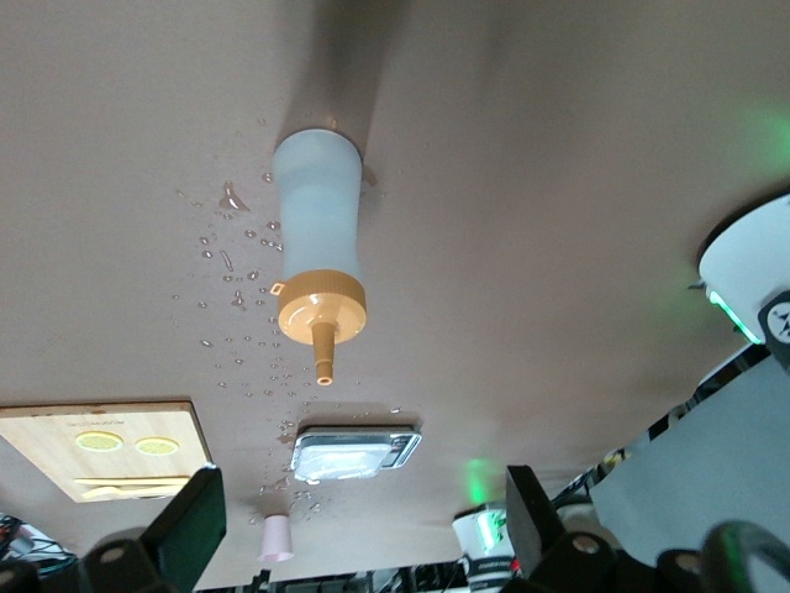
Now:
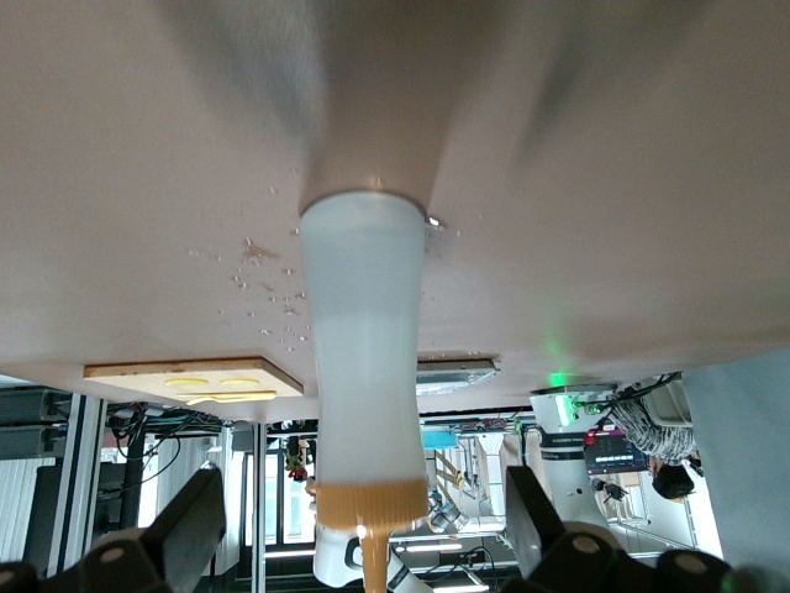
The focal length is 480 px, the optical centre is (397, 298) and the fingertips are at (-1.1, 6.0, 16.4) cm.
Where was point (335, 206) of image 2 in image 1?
[303, 136]
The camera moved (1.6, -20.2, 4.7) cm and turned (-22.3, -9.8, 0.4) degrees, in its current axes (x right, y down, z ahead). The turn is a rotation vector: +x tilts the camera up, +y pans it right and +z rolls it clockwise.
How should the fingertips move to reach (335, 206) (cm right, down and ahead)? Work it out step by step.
In image 1: (303, 136)
Lens distortion: small
Without the rotation = (303, 136) rotated by (22.3, 9.8, -0.4) degrees = (372, -111)
Disparity in y = -111 − 206 = -317 px
Pixels from centre = -111 − 298 = -409 px
Depth = (focal length × move down − pixels from centre × move ahead) ÷ disparity = (480 × (-20.2) − (-409) × 4.7) ÷ (-317) = (-9696 − (-1922.3)) ÷ (-317) = -7773.7 ÷ (-317) = 24.5 cm
Right of the camera = (x − centre x) × depth ÷ focal length = (335 − 397) × 24.5 ÷ 480 = -3.2 cm
Down from the camera = (y − centre y) × depth ÷ focal length = (206 − 298) × 24.5 ÷ 480 = -4.7 cm
Offset = (right, down, depth) − fingertips = (-3.2, -4.7, 24.5) − (-1.1, 6.0, 16.4) = (-2.1, -10.7, 8.1) cm
Between the fingers? no
